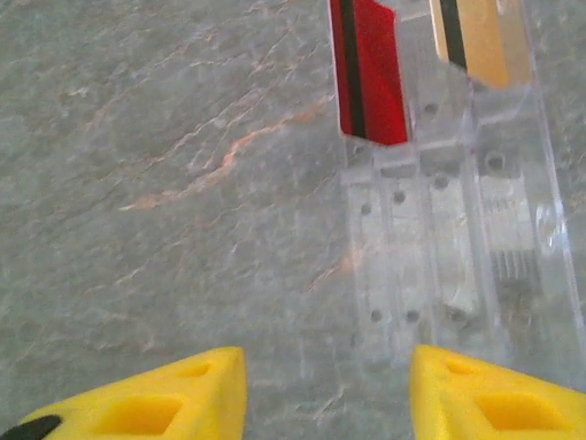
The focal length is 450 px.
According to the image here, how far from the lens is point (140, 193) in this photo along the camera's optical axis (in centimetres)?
34.2

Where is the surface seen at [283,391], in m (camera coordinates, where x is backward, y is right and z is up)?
(-0.275, -0.005, -0.102)

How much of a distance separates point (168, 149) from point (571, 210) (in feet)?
0.873

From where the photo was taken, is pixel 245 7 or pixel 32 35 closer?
pixel 245 7

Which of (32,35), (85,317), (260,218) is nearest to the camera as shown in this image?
(260,218)

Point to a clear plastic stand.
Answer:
[459,247]

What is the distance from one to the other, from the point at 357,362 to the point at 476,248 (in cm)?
9.2

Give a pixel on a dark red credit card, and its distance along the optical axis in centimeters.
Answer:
(367,63), 22.5 centimeters

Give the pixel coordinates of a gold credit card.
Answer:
(476, 6)

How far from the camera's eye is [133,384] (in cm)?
7.8

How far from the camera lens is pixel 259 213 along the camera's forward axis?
0.975ft

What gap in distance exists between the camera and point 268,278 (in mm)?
289

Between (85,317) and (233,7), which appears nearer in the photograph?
(233,7)

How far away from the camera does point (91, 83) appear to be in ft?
1.249

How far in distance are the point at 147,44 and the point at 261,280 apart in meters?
0.214

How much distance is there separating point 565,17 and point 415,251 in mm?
152

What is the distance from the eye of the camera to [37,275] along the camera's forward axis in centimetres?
37.9

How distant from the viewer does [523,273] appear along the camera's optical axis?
0.225 metres

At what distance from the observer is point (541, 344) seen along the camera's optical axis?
0.218 m

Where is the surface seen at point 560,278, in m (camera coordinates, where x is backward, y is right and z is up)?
(-0.217, 0.134, -0.030)
